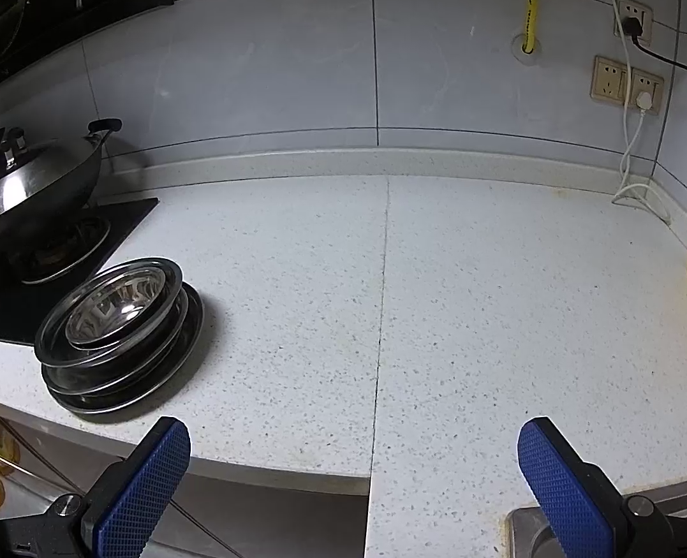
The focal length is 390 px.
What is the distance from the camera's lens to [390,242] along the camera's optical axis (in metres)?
0.515

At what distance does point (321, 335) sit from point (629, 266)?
44.5cm

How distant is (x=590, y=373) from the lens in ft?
1.057

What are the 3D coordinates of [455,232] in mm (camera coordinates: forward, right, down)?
(527, 155, -66)

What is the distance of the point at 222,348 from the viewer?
38.1 cm

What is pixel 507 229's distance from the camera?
20.94 inches

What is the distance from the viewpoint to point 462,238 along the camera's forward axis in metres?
0.517

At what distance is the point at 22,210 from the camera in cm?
41.9

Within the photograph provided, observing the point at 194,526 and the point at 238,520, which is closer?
the point at 238,520

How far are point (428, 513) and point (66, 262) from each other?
630mm

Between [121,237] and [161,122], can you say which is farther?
[161,122]

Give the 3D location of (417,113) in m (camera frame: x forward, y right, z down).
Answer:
(0.632, 0.127, -0.291)

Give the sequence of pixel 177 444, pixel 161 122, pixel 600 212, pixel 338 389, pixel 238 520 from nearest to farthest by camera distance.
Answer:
pixel 177 444 < pixel 338 389 < pixel 238 520 < pixel 600 212 < pixel 161 122

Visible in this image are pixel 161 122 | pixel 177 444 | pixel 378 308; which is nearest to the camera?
pixel 177 444

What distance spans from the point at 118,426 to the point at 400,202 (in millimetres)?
497

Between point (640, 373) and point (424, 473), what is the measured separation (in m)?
0.258

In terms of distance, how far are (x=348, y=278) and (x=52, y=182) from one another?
462 millimetres

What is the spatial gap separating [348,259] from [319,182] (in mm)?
250

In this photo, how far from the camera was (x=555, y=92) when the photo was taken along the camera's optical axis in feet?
1.851

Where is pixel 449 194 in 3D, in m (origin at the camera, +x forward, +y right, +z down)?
(0.622, 0.174, -0.141)

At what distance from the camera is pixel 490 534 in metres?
0.219

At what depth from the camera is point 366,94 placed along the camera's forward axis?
2.042 ft
